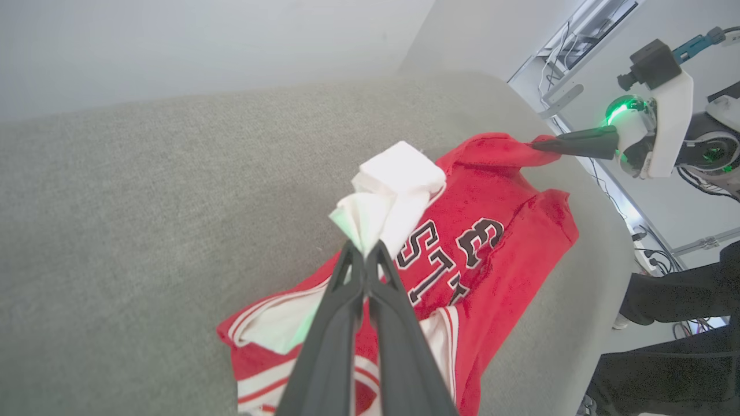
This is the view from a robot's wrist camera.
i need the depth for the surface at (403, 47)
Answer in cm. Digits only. 59.6
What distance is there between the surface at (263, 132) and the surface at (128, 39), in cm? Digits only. 22.9
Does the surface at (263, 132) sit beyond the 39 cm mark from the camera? No.
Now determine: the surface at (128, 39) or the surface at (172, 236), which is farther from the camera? surface at (128, 39)
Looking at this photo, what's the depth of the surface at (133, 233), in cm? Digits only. 20.4
